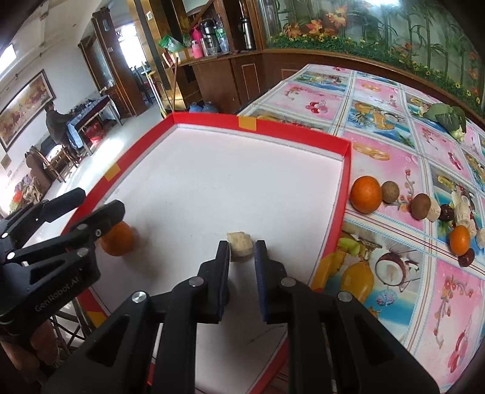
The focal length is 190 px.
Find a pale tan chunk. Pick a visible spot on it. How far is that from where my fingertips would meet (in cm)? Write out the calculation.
Where the fingertips would meet: at (241, 251), depth ≈ 12.9 cm
Pale tan chunk: at (240, 245), depth ≈ 12.9 cm
Forward = object depth - fingertip depth = 12.9 - 12.9 = 0.0 cm
Right of the fingertips ≈ -0.1 cm
Down from the fingertips ≈ -0.4 cm
Distance = √(forward² + right² + down²) = √(0.0² + (-0.1)² + (-0.4)²) = 0.4 cm
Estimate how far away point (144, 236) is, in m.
0.159
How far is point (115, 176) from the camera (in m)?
0.208
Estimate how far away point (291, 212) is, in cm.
15.4
